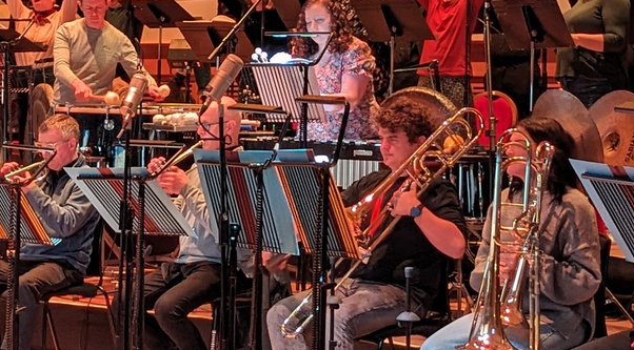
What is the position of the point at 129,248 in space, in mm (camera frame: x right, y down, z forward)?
(-763, 299, 5975)

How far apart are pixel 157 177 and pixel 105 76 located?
269cm

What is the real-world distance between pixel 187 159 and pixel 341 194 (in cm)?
108

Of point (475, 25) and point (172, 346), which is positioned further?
point (475, 25)

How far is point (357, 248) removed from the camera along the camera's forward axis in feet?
15.4

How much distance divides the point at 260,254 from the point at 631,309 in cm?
178

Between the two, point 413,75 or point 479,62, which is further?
point 479,62

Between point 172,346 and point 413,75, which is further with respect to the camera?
point 413,75

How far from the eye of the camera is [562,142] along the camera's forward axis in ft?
15.3

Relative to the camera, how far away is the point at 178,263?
6070mm

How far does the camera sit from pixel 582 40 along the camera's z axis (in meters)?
6.78

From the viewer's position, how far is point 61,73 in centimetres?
778

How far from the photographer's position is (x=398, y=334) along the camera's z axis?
5.15m

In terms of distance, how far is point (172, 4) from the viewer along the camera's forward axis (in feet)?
26.9

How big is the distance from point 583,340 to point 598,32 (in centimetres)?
262

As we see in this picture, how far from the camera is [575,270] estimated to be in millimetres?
4580

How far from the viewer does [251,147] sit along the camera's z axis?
6399mm

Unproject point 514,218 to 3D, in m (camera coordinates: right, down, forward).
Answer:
(0.62, 0.13, 4.66)

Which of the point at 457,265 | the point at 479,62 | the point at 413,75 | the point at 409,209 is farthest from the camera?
the point at 479,62

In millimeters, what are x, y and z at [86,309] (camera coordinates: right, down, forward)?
(-1036, 607, 6634)

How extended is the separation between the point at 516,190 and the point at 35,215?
2251mm

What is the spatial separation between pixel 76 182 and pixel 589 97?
268 cm

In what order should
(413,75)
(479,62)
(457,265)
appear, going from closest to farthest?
(457,265) → (413,75) → (479,62)
